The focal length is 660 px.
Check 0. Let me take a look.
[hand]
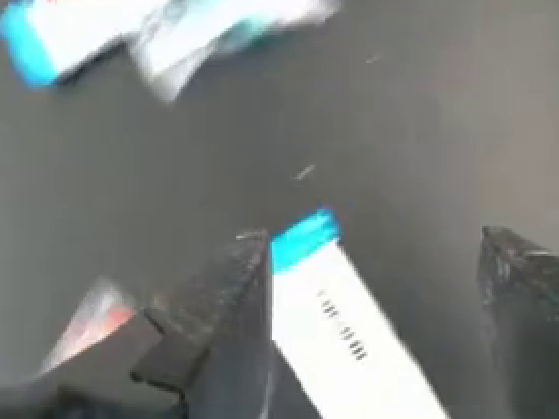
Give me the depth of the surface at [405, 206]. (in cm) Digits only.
22.3
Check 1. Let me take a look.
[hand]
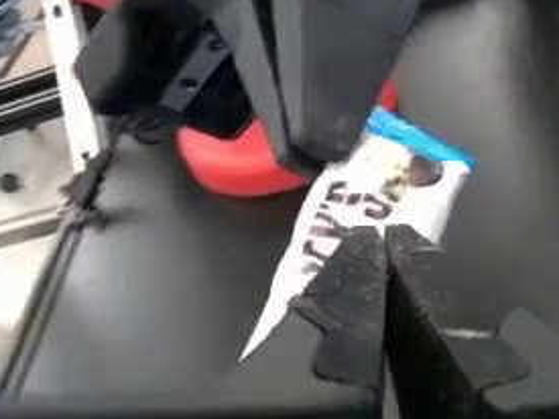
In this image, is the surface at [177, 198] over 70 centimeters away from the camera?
No.
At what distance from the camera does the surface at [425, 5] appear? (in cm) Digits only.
48.9
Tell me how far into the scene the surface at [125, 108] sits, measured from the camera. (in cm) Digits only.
22.0
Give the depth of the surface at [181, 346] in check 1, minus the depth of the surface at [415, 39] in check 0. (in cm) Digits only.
11.3
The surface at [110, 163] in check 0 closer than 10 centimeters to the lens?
No.
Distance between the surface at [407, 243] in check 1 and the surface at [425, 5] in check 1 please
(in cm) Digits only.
43.3
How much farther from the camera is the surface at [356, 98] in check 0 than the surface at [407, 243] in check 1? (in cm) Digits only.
13.3
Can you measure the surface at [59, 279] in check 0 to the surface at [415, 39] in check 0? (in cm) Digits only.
15.3
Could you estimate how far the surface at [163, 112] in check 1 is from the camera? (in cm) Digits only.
22.8
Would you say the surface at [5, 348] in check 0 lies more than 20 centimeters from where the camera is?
Yes.
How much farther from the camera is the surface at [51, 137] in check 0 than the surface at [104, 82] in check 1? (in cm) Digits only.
3.7
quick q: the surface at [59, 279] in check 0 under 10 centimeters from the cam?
No.
